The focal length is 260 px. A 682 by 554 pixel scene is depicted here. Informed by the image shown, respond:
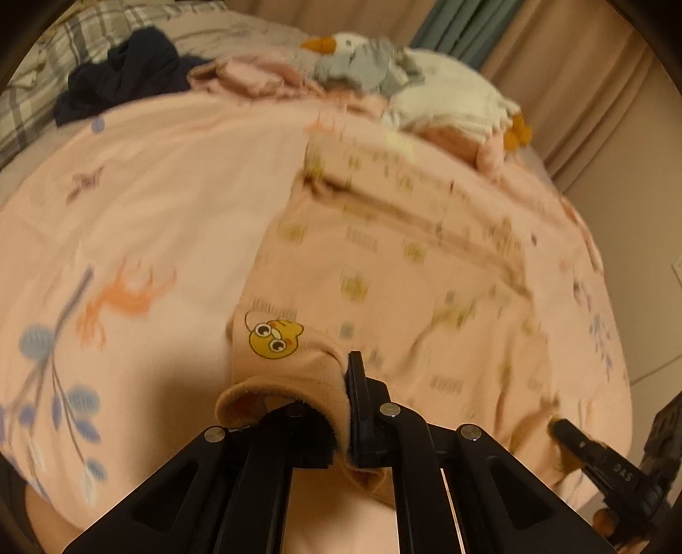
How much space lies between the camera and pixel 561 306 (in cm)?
35.2

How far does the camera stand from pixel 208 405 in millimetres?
124

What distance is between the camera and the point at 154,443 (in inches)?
3.87

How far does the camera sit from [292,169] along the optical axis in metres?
0.266

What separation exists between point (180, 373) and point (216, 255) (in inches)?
3.49

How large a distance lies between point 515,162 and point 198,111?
754mm

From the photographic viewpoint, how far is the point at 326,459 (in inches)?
2.50

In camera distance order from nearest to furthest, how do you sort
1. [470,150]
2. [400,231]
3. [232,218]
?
[232,218]
[400,231]
[470,150]

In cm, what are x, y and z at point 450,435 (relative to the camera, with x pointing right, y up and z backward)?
(3.5, -4.5, -6.8)

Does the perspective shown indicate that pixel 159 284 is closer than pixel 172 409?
No

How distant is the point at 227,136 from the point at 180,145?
0.062 metres

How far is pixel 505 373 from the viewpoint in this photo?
0.206 metres

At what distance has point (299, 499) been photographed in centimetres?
11.1

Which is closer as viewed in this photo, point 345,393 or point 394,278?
point 345,393

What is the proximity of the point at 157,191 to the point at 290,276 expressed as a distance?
15.4 cm

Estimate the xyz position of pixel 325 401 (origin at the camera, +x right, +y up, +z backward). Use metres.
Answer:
(-0.004, -0.032, -0.072)

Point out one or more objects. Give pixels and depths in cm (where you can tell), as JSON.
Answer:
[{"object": "dark navy garment", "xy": [124, 73]}, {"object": "white plush goose", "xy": [426, 85], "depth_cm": 44.1}, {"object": "pink bedspread", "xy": [162, 179], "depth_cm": 19.3}, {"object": "small peach garment", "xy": [384, 264], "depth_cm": 23.1}]

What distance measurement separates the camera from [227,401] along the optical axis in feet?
0.247
